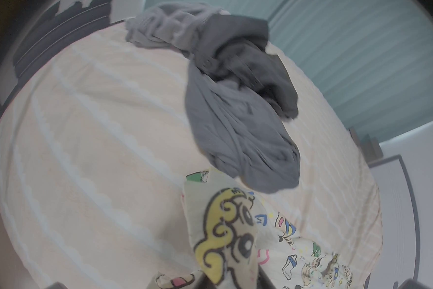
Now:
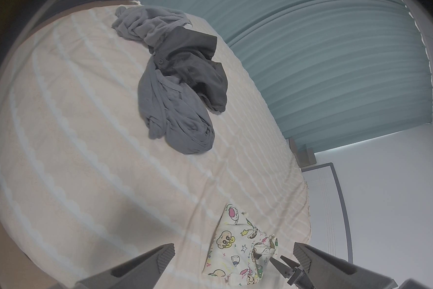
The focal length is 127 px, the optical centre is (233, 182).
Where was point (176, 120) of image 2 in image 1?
[258, 152]
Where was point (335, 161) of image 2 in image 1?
[403, 153]
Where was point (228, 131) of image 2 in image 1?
[305, 143]
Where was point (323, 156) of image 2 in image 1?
[389, 147]
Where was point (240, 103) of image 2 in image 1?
[303, 101]
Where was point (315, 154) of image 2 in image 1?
[381, 144]
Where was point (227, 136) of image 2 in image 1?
[305, 149]
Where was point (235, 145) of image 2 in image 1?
[315, 160]
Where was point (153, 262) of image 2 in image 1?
on the gripper
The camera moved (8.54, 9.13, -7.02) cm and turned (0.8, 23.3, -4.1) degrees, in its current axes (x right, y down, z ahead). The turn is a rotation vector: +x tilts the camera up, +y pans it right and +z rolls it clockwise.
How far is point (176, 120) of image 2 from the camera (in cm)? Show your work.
In image 1: (258, 152)
Lens distortion: too large to triangulate
Depth by eye ≈ 23.3 cm
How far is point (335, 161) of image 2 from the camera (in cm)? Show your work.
In image 1: (403, 153)
Lens distortion: too large to triangulate
Depth by eye ≈ 137.0 cm
